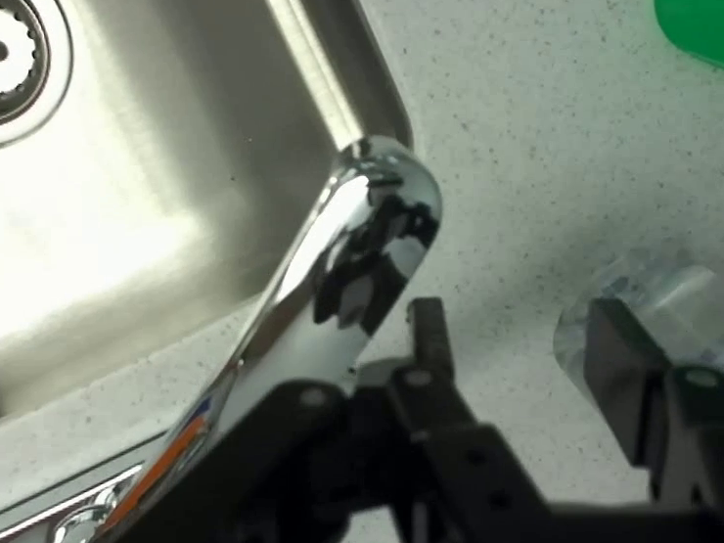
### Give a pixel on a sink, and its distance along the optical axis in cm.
(173,123), 43 centimetres

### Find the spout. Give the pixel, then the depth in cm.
(349,260), 15 centimetres

